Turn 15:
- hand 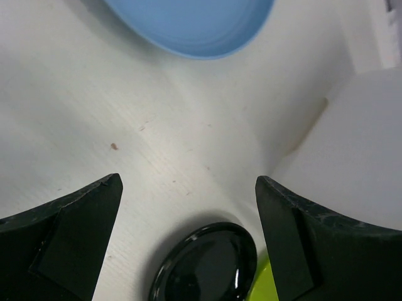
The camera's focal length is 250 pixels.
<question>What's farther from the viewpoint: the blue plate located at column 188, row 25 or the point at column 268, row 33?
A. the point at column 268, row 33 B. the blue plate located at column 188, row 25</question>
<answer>A. the point at column 268, row 33</answer>
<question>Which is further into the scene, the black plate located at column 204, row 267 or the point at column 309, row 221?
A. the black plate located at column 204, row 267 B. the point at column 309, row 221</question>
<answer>A. the black plate located at column 204, row 267</answer>
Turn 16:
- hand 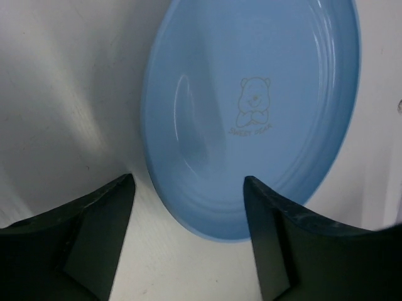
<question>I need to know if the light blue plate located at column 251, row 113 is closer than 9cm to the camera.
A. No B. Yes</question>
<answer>A. No</answer>
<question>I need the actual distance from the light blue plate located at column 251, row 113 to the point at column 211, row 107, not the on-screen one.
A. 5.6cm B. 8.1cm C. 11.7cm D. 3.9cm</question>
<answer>D. 3.9cm</answer>
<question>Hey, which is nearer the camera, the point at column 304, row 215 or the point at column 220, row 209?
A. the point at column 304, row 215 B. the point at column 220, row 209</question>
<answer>A. the point at column 304, row 215</answer>
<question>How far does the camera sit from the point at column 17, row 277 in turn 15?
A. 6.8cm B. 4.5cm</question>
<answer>A. 6.8cm</answer>
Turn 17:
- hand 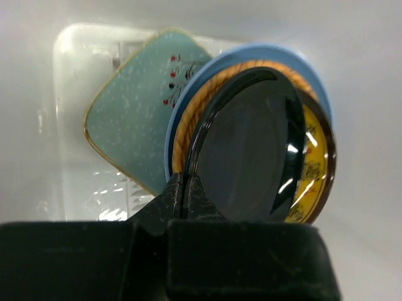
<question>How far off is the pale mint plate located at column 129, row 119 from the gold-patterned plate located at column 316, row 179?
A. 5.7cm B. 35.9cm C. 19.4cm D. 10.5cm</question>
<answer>C. 19.4cm</answer>
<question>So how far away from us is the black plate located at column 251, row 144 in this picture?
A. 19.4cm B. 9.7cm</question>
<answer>A. 19.4cm</answer>
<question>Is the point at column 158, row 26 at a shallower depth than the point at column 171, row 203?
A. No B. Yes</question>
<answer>A. No</answer>
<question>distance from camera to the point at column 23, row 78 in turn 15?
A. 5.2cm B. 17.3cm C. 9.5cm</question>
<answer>B. 17.3cm</answer>
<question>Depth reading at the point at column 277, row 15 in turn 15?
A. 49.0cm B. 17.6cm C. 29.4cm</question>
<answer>C. 29.4cm</answer>
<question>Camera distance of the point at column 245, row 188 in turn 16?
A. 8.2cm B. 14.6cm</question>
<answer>B. 14.6cm</answer>
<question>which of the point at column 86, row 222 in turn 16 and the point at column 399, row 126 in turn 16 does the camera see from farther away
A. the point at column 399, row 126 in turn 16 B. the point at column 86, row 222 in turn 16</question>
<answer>A. the point at column 399, row 126 in turn 16</answer>
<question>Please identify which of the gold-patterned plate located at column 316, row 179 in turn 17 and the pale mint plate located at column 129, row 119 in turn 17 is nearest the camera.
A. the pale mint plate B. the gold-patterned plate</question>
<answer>A. the pale mint plate</answer>
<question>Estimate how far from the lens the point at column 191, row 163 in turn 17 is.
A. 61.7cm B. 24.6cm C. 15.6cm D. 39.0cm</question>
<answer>C. 15.6cm</answer>
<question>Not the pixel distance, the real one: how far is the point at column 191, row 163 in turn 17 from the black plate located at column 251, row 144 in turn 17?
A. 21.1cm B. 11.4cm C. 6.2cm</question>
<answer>C. 6.2cm</answer>
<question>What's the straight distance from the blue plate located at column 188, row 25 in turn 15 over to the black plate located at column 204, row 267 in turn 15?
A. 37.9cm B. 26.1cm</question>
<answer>B. 26.1cm</answer>
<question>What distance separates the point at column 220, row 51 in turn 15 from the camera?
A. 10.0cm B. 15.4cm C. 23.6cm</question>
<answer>C. 23.6cm</answer>
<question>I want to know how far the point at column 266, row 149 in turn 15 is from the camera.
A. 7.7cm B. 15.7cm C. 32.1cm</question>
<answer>C. 32.1cm</answer>
